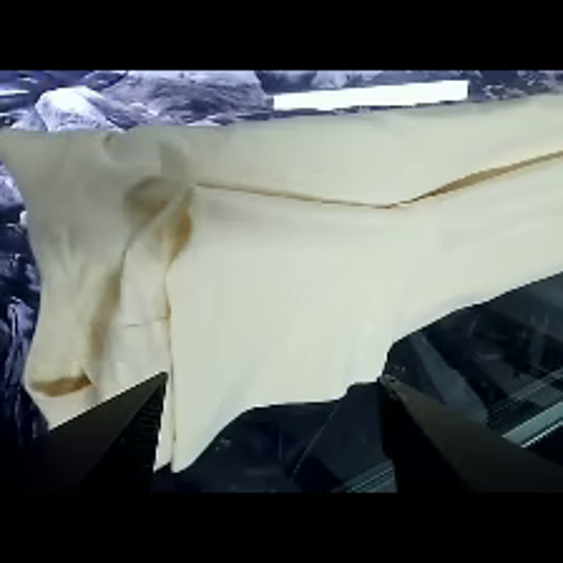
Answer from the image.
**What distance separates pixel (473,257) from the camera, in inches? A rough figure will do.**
18 in.

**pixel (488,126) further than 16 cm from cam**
Yes.

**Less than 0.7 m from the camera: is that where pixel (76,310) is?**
Yes.

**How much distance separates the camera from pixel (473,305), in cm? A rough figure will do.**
49 cm.

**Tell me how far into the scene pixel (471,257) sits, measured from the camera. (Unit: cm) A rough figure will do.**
45 cm.

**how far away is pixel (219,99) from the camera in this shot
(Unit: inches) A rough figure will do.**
11 in.

